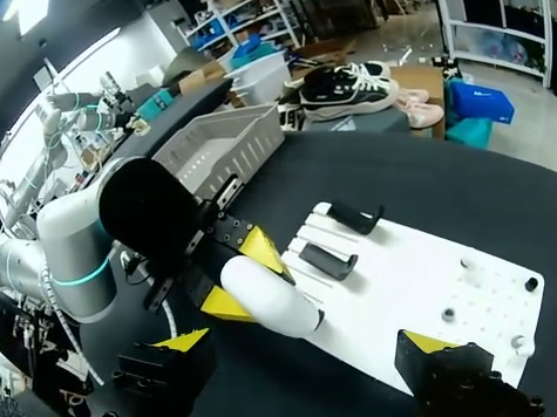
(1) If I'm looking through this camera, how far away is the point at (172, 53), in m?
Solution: ~3.942 metres
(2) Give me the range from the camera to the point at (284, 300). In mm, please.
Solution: ~106 millimetres
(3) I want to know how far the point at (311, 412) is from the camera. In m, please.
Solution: ~0.174 metres
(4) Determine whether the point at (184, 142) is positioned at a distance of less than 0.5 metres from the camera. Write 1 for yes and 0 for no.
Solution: 0
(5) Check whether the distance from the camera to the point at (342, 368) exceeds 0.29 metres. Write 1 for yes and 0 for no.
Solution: 0
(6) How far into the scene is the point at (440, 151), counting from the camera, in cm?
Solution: ~30.7 centimetres
